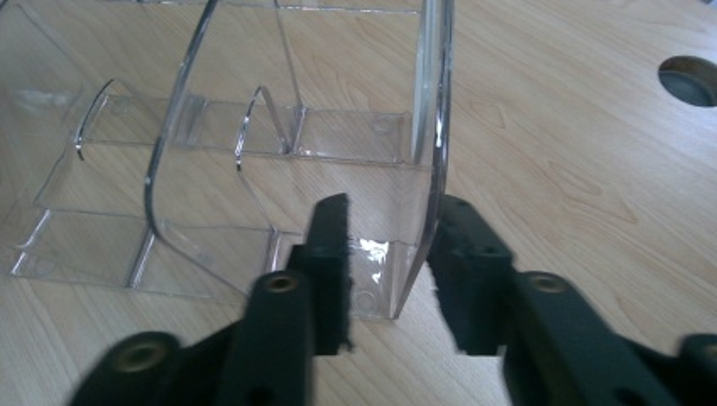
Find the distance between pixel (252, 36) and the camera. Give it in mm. 306 mm
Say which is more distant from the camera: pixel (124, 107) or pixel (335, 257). pixel (124, 107)
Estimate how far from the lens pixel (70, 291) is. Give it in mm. 219 mm
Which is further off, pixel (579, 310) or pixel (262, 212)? pixel (262, 212)
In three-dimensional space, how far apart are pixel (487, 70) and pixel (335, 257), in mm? 257 mm
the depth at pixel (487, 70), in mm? 282 mm
